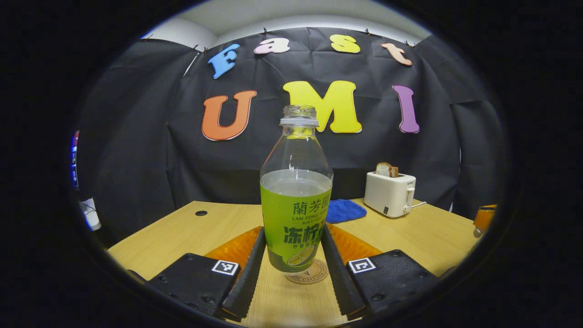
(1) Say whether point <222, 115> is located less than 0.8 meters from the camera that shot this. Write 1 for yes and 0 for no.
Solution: 1
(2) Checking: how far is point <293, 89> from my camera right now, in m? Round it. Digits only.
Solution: 0.56
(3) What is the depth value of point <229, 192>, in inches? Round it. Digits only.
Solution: 24
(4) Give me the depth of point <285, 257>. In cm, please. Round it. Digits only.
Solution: 11
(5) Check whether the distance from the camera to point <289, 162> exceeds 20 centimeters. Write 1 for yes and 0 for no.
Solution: 0
